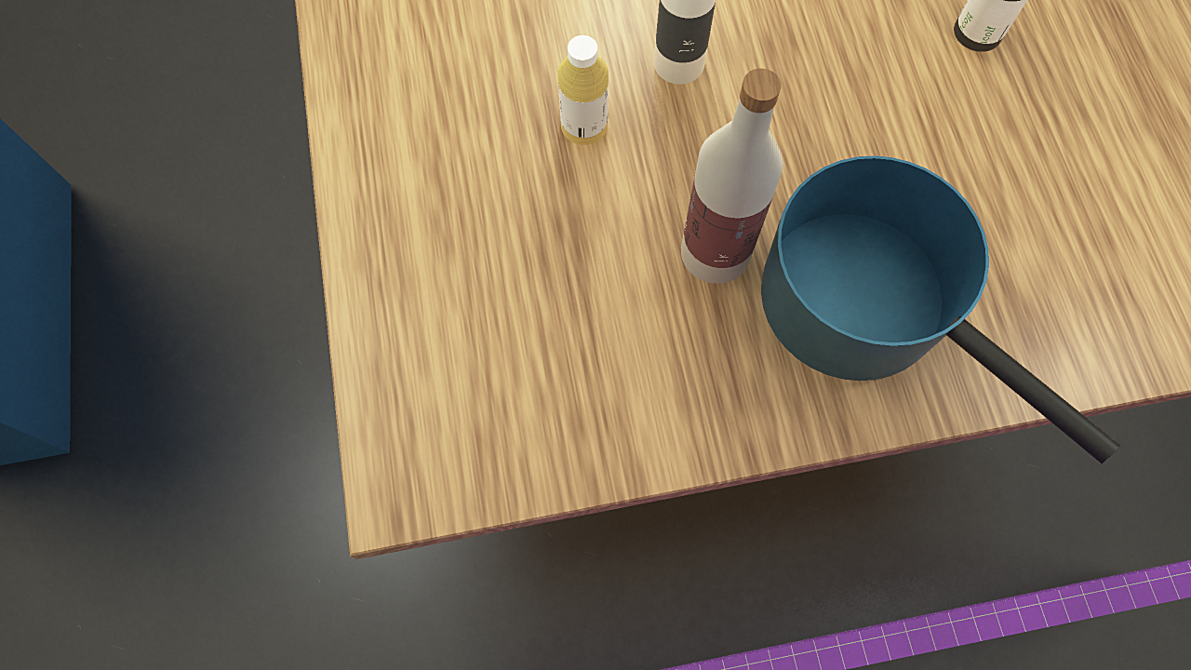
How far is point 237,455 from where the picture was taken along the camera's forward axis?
1.565 m

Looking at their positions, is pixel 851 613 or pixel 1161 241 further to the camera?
pixel 851 613

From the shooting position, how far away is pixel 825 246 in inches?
39.47

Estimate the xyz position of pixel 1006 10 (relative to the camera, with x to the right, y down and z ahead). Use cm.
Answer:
(45.7, -36.1, 102.9)

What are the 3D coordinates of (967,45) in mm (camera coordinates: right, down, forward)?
(440, -343, 1094)

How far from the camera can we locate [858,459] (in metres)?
0.939

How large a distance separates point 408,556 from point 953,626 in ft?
3.555

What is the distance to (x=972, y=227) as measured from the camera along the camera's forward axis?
0.898 meters

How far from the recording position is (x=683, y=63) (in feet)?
3.428

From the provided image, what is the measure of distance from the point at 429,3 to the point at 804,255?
1.793ft

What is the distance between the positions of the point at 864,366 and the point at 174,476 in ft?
3.887

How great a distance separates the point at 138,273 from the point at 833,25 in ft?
4.212

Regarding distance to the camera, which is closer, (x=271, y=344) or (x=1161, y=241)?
(x=1161, y=241)

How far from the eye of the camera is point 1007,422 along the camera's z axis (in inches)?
36.90

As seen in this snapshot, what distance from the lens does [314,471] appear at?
155.5 cm

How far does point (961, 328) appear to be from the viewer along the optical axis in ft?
2.788

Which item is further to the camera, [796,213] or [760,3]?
[760,3]
